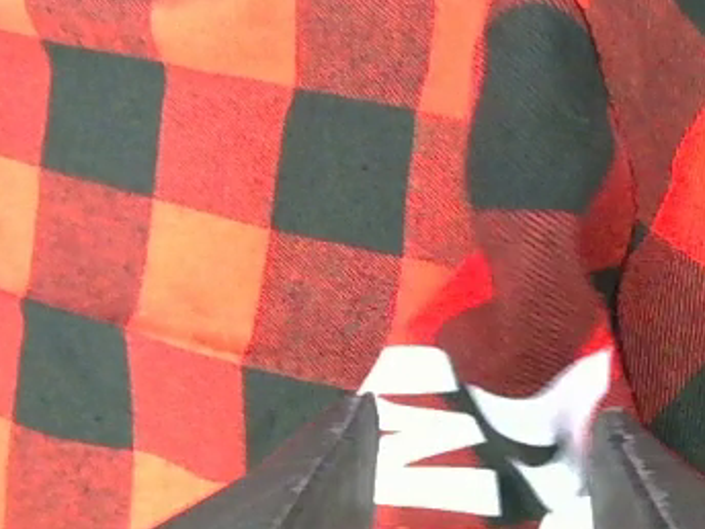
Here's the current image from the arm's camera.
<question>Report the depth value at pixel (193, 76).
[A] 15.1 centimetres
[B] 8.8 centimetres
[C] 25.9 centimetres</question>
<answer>C</answer>
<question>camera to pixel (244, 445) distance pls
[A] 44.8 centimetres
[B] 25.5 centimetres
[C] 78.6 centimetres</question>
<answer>B</answer>
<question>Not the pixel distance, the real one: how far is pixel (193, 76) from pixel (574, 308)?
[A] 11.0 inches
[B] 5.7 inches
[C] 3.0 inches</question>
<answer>B</answer>
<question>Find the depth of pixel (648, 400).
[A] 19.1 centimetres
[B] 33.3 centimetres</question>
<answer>A</answer>
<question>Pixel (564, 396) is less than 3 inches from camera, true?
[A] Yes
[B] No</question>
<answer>B</answer>
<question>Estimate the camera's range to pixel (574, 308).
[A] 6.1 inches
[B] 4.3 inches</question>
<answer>A</answer>
